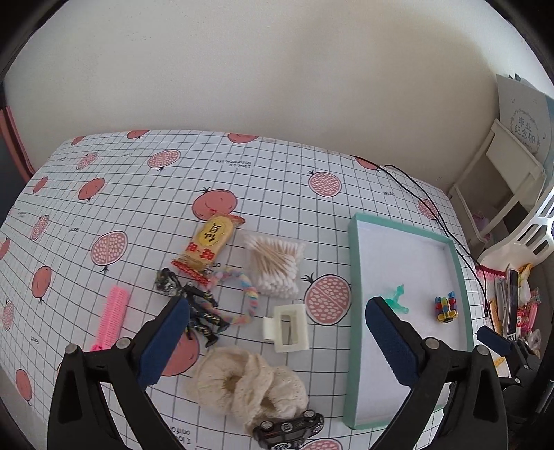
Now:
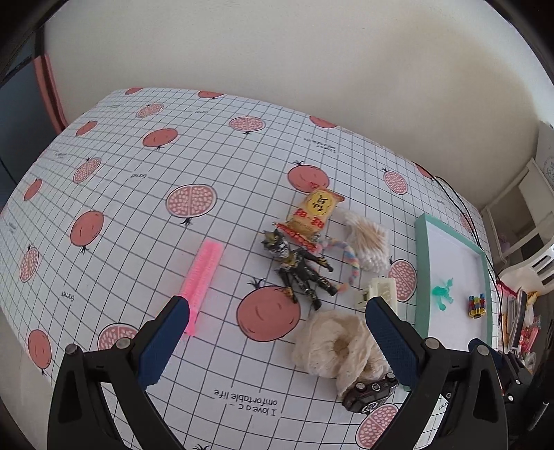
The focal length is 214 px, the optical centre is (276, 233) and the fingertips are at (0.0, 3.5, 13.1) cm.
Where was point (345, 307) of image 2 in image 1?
[248, 339]
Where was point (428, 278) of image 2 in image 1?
[360, 292]
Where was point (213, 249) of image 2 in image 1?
[117, 293]
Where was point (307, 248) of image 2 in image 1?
[200, 282]
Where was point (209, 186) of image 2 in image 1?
[123, 232]
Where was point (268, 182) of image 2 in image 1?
[172, 218]
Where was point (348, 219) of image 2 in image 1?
[247, 243]
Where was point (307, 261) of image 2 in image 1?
[195, 297]
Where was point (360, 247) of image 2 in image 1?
[259, 273]
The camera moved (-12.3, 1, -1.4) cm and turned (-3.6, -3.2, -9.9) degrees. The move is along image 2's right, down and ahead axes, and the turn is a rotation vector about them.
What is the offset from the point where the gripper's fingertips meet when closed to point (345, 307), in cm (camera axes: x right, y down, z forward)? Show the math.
Same point in image 1: (248, 339)
Lens distortion: too large to triangulate
Estimated depth ≈ 24.0 cm
Right of the camera ≈ 8.5 cm
Down from the camera ≈ 8.9 cm
Offset = (right, down, depth) - fingertips = (8.5, 8.9, 24.0) - (0.0, 3.5, 13.1) = (8.5, 5.4, 10.9) cm
Between the fingers? no
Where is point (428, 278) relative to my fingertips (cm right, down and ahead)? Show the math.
Same point in image 1: (360, 292)
Lens distortion: too large to triangulate
Estimated depth ≈ 25.8 cm
Right of the camera ≈ 23.2 cm
Down from the camera ≈ 6.7 cm
Offset = (right, down, depth) - fingertips = (23.2, 6.7, 25.8) - (0.0, 3.5, 13.1) = (23.2, 3.2, 12.7) cm
Between the fingers? no
